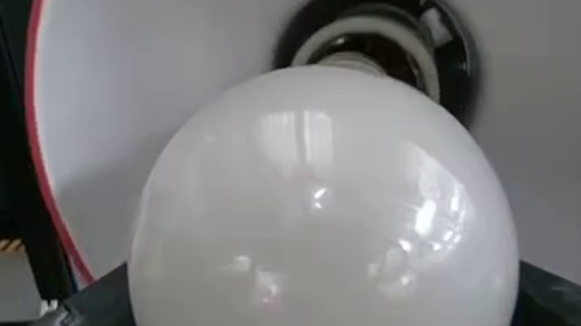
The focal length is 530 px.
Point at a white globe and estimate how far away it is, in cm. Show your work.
Pixel: (326, 246)
Endpoints: (137, 226), (514, 301)
Size in the image = sqrt((514 - 137)^2 + (301 - 226)^2) = 384 px
True size ≈ 5.4 cm
Distance from the camera = focal length * true size / size in the image = 530 * 5.4 / 384 = 7.5 cm
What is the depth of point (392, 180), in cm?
7.0
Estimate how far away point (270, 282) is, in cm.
6.8
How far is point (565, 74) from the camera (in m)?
0.116
